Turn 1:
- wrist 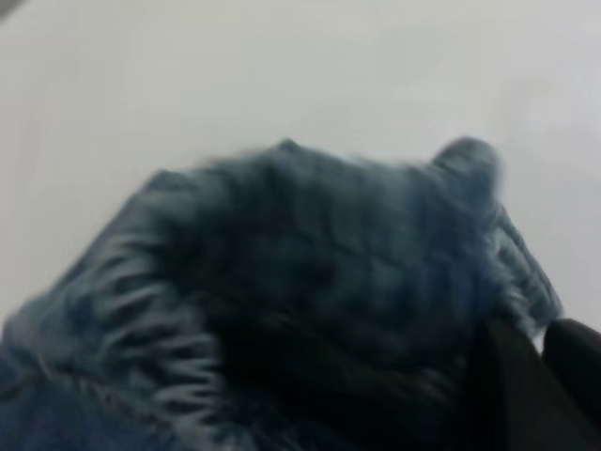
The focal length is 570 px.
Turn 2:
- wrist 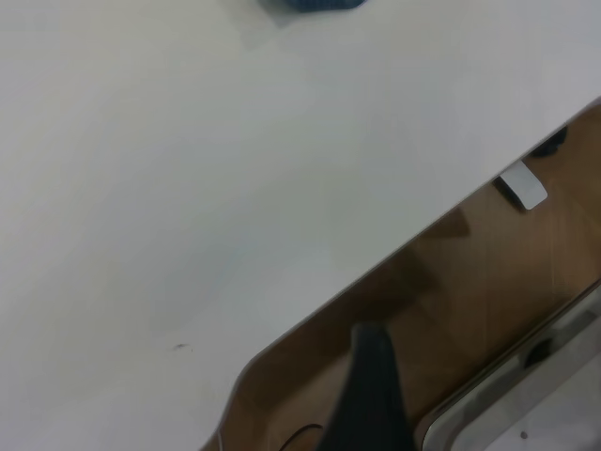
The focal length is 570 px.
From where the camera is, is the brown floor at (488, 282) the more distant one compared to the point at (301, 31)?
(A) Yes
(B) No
A
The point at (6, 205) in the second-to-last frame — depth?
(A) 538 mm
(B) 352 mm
B
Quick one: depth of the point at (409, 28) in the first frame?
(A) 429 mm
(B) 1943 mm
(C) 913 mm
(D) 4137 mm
A
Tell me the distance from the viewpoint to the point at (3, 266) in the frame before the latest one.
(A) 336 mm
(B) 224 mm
A
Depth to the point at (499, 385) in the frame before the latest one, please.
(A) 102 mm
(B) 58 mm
A
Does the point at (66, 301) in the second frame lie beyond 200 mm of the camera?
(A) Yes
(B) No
A
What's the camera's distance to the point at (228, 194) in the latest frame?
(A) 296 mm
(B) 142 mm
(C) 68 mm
A
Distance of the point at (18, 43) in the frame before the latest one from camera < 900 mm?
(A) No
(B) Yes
B
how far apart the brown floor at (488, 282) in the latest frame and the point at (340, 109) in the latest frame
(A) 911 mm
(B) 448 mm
A
